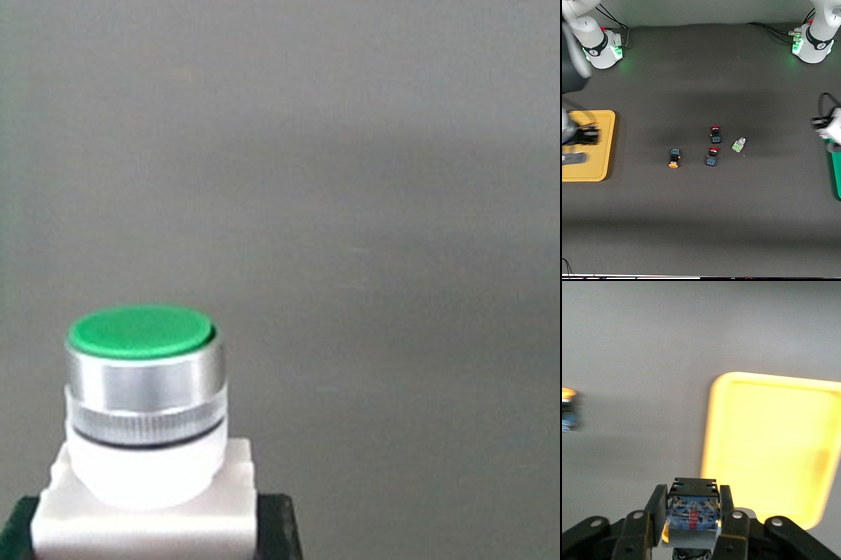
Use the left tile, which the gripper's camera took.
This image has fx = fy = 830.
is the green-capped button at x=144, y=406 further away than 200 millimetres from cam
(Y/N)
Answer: N
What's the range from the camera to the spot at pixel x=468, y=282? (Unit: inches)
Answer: 18
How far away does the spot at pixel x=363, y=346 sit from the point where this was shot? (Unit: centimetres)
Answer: 48
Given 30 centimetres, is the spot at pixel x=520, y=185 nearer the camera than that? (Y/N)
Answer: N
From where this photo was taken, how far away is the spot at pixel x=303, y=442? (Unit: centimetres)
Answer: 50
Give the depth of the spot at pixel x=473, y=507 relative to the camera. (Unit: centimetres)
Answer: 53
